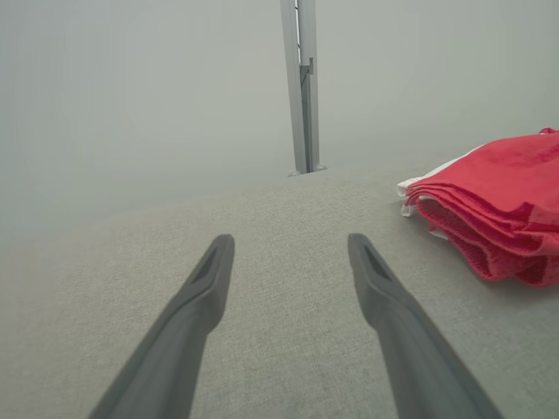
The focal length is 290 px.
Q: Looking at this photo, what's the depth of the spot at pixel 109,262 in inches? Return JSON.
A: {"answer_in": 11}
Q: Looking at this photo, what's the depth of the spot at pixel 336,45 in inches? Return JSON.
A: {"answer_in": 26}
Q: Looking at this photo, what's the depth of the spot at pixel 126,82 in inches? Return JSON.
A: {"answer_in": 23}
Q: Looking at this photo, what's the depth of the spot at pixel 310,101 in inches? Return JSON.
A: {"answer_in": 27}
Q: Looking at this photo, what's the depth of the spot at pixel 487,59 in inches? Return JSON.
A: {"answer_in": 29}
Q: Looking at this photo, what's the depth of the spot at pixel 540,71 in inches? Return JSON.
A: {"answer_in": 30}
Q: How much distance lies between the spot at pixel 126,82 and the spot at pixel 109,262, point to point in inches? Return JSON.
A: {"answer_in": 18}
